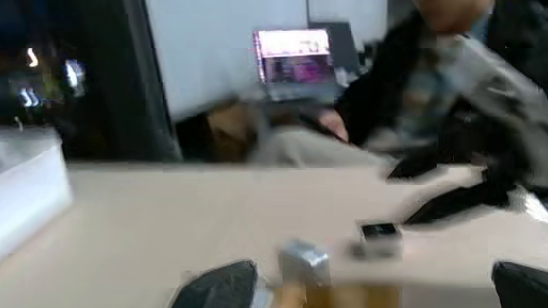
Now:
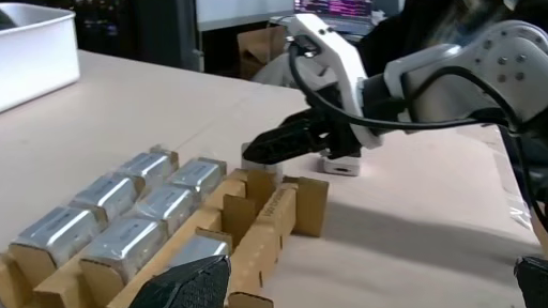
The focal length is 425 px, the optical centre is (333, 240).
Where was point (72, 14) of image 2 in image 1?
[59, 139]
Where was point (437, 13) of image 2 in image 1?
[408, 66]
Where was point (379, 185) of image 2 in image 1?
[428, 264]
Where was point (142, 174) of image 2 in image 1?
out of view
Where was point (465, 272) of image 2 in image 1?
out of view
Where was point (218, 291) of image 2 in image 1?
on the gripper
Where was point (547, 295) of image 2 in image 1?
on the gripper
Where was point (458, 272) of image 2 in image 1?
out of view
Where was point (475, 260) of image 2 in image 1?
out of view
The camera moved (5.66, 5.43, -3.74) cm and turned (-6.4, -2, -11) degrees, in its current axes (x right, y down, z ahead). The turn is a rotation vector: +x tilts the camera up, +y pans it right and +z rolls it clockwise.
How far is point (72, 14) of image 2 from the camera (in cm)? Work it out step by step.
Match in image 1: (59, 139)
Lens distortion: too large to triangulate
Depth by eye ≈ 55.3 cm
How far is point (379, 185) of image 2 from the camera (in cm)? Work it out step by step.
Match in image 1: (428, 264)
Lens distortion: small
Corrected for the turn = (428, 264) rotated by (6.4, 2, 11) degrees = (442, 236)
Shift in x = 442 − 379 = 63 px
Pixels from centre = 442 − 333 = 109 px
Depth = (focal length × move right − pixels from centre × move ahead) ÷ shift = (425 × 5.66 − 109 × (-3.74)) ÷ 63 = (2405.5 − (-407.66)) ÷ 63 = 2813.16 ÷ 63 = 44.7 cm
